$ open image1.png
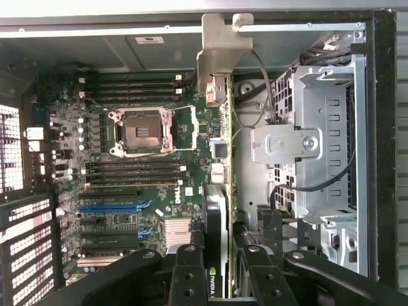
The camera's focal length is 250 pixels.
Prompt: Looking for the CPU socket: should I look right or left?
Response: left

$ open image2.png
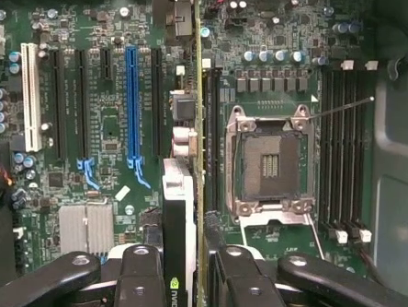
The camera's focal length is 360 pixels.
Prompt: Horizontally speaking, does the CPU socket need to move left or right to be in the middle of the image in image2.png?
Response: left

